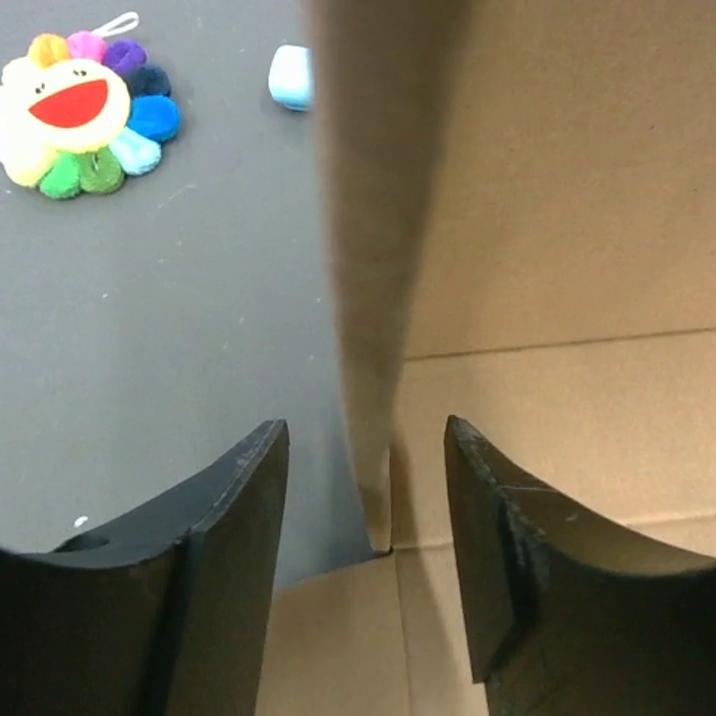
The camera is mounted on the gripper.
Give me the fingertip distance to the flower toy.
A) 16.8 centimeters B) 24.7 centimeters
A) 16.8 centimeters
How far away is the light blue marker from the hand's fingertips?
A) 40.7 centimeters B) 66.6 centimeters C) 24.8 centimeters D) 15.2 centimeters
D) 15.2 centimeters
